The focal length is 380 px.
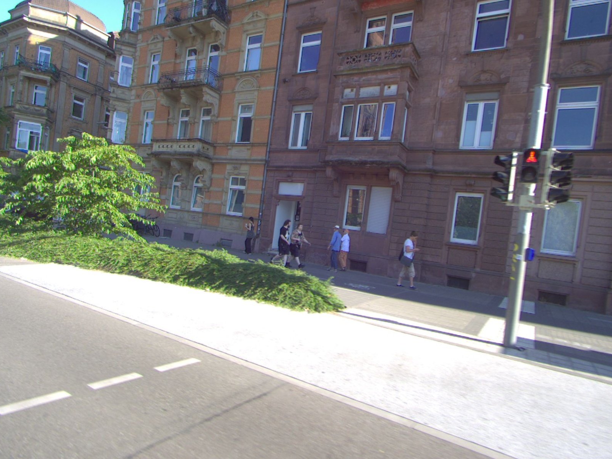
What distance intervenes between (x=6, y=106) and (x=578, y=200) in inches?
1702

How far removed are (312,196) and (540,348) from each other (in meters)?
12.3

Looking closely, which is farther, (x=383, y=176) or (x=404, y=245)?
(x=383, y=176)

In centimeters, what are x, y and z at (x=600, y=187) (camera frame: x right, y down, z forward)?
(951, -129, 1212)

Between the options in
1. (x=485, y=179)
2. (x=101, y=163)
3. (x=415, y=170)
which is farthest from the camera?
(x=415, y=170)

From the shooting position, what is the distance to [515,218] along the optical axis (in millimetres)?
13286

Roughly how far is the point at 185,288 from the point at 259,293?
1727mm

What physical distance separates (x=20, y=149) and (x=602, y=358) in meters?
40.1

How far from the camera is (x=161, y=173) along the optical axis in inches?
906

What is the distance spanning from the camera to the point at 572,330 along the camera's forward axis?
27.7 feet

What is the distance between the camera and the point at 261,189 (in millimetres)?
19092

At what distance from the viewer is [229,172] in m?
20.3

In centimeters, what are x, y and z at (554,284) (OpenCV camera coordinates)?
(832, 177, 1254)

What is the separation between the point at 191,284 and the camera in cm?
846

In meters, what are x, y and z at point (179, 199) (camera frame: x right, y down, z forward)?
(-7.35, -1.69, 22.13)

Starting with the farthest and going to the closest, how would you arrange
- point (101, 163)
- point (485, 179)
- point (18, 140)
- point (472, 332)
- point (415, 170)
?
1. point (18, 140)
2. point (415, 170)
3. point (485, 179)
4. point (101, 163)
5. point (472, 332)

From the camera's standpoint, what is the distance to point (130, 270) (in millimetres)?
8945

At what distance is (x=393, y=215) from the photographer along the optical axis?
1536 cm

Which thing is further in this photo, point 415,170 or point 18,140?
point 18,140

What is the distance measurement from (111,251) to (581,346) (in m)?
10.5

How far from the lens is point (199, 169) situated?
66.9 feet

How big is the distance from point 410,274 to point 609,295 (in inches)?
238

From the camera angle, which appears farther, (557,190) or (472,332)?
(472,332)
